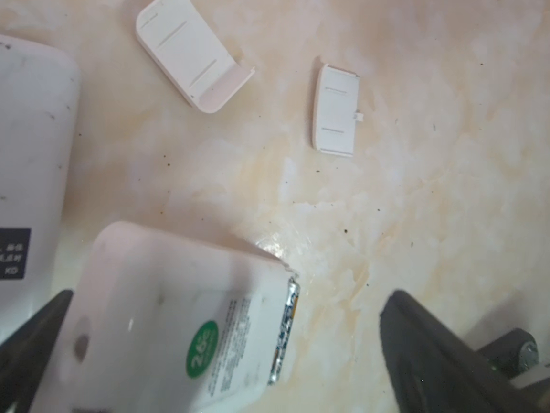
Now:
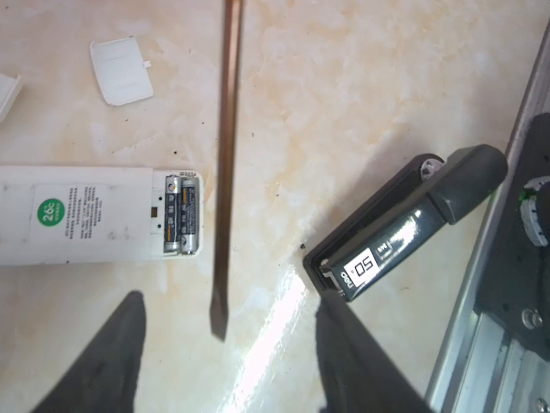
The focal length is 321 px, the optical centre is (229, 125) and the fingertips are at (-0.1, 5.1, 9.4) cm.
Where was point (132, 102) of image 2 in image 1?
[331, 153]
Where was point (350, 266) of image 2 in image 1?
out of view
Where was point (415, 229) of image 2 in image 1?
out of view
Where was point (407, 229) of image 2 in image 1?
out of view
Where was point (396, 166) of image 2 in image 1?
[498, 331]
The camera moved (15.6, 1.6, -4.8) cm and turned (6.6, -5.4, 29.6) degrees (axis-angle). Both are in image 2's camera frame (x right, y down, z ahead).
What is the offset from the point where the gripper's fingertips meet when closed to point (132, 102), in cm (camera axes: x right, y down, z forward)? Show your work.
Same point in image 1: (331, 153)
Lens distortion: small
With the camera's turn undone = (331, 153) rotated by (-6.6, 5.4, -29.6) degrees = (375, 126)
Disparity in x = 375 - 132 = 243 px
Pixels from centre = 375 - 229 = 146 px
Depth = (focal length * move right - pixels from centre * move ahead) / disparity = (321 * 15.6 - 146 * (-4.8)) / 243 = (5007.6 - (-700.8)) / 243 = 5708.4 / 243 = 23.5 cm
Right of the camera = (x - centre x) * depth / focal length = (132 - 229) * 23.5 / 321 = -7.1 cm
Down from the camera = (y - centre y) * depth / focal length = (102 - 125) * 23.5 / 321 = -1.7 cm
From the fingertips = (right, down, depth) - fingertips = (-7.1, -1.7, 23.5) - (-0.1, 5.1, 9.4) = (-7.0, -6.8, 14.1) cm
Would closing now pinch that exact spot? no
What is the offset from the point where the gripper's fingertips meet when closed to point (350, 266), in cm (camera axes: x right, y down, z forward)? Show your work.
Same point in image 1: out of view, so can't triangulate
Estimated depth ~ 20.2 cm
Right of the camera ~ 7.6 cm
Down from the camera ~ 8.3 cm
From the fingertips = (right, down, depth) - fingertips = (7.6, 8.3, 20.2) - (-0.1, 5.1, 9.4) = (7.7, 3.2, 10.8) cm
Would closing now pinch that exact spot? no
